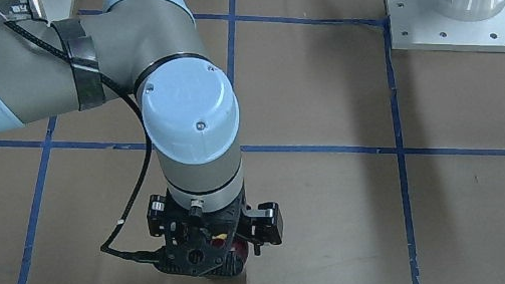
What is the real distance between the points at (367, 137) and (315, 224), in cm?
16.4
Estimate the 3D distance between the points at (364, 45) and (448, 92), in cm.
14.9
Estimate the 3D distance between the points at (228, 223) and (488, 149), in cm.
48.0
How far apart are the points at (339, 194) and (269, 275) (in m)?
0.156
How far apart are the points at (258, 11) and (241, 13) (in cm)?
2.7
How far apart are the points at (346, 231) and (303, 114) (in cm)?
19.5
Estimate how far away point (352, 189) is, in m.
0.945
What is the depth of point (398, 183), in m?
0.951
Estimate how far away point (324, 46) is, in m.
1.075
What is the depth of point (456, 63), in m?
1.070
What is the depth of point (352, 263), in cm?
89.2
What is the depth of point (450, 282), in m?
0.883
